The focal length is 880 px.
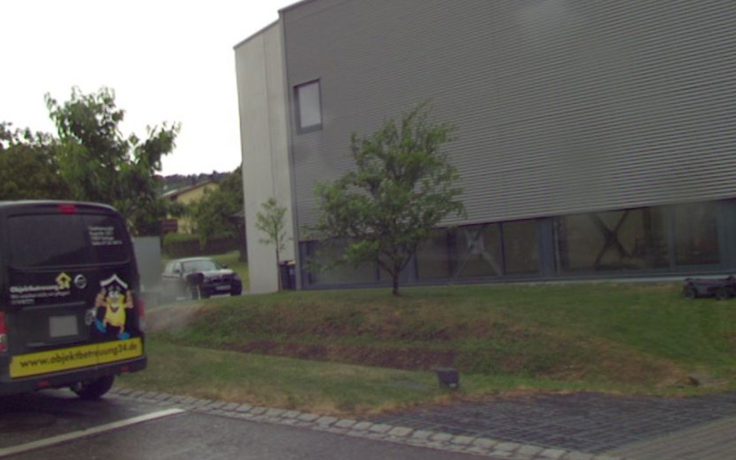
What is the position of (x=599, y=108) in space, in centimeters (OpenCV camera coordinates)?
(482, -249, 1948)

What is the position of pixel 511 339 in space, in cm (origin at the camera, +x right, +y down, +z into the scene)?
(224, 171, 1453)

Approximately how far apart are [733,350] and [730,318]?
5.07 feet

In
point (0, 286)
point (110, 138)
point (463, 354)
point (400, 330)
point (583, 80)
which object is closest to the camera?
point (0, 286)

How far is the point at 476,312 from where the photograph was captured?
1572cm

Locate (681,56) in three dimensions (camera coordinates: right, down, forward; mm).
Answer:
(6084, -3315, 18377)

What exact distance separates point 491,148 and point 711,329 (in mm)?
7978

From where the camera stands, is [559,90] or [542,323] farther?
[559,90]

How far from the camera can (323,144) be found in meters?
25.0

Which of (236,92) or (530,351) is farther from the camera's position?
(236,92)

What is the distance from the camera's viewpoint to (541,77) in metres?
20.4

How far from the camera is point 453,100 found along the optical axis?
21957 mm

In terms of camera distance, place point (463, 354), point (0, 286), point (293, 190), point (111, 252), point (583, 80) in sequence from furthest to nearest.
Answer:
1. point (293, 190)
2. point (583, 80)
3. point (463, 354)
4. point (111, 252)
5. point (0, 286)

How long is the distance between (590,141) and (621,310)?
5.28 m

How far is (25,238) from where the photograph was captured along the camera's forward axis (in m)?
6.85

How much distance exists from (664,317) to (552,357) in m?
2.38

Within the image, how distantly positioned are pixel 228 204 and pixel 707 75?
5011 centimetres

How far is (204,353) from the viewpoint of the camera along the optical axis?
35.7ft

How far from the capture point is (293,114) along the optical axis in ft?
84.6

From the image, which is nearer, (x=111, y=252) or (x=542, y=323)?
(x=111, y=252)

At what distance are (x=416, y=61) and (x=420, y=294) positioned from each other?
22.9 ft

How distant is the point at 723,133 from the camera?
17848mm

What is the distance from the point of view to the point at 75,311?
7175 mm
